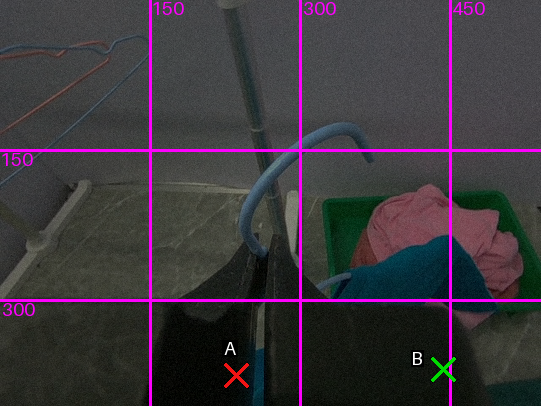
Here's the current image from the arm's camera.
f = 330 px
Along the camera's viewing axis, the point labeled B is 3.0 centimeters out.
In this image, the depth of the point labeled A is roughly 6.5 centimeters.
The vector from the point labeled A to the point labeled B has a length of 4.6 centimeters.
